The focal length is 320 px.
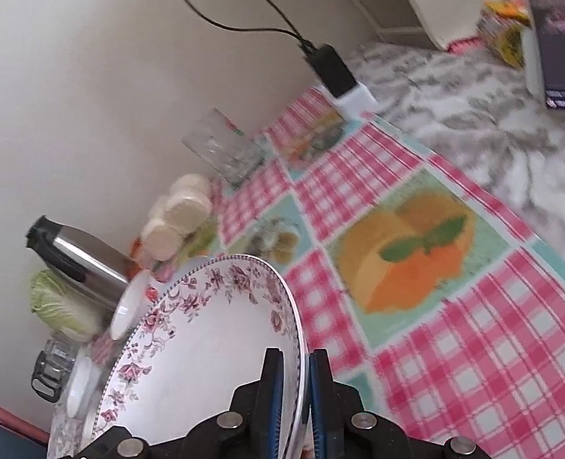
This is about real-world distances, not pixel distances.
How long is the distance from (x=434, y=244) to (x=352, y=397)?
15.3 centimetres

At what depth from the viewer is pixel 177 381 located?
182mm

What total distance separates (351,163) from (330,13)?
44.5 centimetres

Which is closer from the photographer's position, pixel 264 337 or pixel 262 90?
pixel 264 337

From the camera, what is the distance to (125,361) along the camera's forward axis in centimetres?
19.7

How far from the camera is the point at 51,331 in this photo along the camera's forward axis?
0.795 m

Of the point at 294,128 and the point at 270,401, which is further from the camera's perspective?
the point at 294,128

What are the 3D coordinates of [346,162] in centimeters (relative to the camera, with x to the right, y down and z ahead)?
(6.9, -7.4, 34.2)

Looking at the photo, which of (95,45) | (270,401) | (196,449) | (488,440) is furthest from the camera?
(95,45)

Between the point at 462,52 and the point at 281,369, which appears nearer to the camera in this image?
the point at 281,369

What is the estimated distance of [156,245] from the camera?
0.530 metres

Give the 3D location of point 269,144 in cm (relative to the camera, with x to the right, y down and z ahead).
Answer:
(-2.2, -14.9, 54.8)

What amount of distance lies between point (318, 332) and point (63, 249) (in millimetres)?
559

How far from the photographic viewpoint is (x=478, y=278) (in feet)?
0.544

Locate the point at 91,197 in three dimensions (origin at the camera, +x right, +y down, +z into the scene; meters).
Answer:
(-0.458, -0.090, 0.676)

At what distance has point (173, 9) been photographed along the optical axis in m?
0.511

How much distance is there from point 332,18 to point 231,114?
0.301 meters

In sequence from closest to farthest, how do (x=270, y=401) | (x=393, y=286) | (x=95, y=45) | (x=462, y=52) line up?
(x=270, y=401), (x=393, y=286), (x=462, y=52), (x=95, y=45)

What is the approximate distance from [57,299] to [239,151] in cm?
53.5

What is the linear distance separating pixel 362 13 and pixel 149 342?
69.6 cm

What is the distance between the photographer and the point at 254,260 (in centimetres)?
16.3

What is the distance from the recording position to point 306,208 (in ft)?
1.130

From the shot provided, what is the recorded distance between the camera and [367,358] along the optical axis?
0.618 feet
